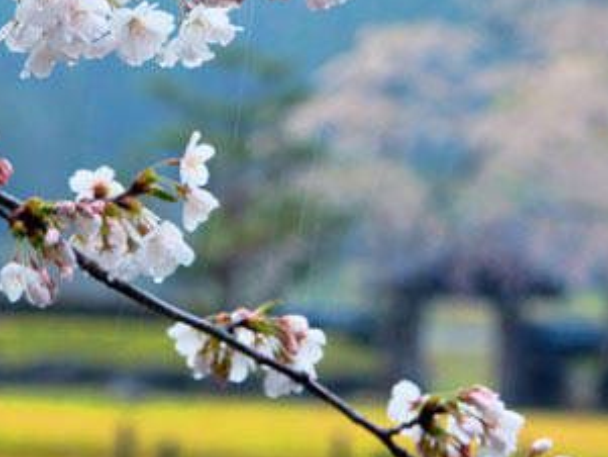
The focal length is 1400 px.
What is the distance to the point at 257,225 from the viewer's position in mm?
16565

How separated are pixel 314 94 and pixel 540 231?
3.20 m

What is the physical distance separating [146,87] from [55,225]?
16226 mm

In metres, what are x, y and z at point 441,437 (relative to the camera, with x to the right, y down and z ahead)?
(0.11, 0.16, 1.13)

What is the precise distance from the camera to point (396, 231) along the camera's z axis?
55.1 ft

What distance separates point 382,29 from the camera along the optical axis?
18325 millimetres

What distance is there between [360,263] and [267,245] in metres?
1.21

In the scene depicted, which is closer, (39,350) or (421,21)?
(39,350)

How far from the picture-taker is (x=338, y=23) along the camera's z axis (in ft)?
69.0

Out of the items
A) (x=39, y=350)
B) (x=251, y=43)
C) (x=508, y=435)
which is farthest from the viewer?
(x=251, y=43)

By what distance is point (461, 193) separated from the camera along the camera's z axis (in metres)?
17.2

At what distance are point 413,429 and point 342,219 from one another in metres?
15.9

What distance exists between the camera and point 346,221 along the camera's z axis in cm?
1705

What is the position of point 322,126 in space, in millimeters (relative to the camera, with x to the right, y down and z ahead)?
(215, -1236, 17115)

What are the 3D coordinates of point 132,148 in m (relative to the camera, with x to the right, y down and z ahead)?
(-2.07, -0.96, 16.88)

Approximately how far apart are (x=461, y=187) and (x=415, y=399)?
16305 mm

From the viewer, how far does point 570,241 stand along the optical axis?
16449 millimetres

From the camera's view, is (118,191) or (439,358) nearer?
(118,191)

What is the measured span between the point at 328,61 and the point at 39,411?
6.59 meters

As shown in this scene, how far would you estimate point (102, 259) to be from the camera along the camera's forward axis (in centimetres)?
110

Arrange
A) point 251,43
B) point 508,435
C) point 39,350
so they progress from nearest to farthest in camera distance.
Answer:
point 508,435, point 39,350, point 251,43

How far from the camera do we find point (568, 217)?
16.7m
